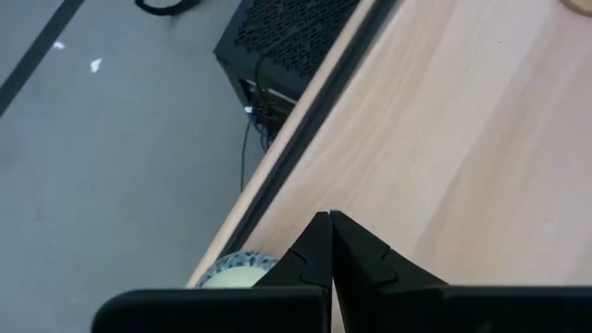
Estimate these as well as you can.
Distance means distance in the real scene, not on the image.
the spot at pixel (169, 270) / the spot at pixel (539, 175) distance - 1.164 m
the spot at pixel (126, 264) / the spot at pixel (132, 189) distance - 0.278 m
lens-to-spot at pixel (126, 264) distance - 1.102 m
lens-to-spot at pixel (539, 175) distance - 0.189 m
the spot at pixel (554, 120) vs the spot at pixel (132, 189) nearer - the spot at pixel (554, 120)
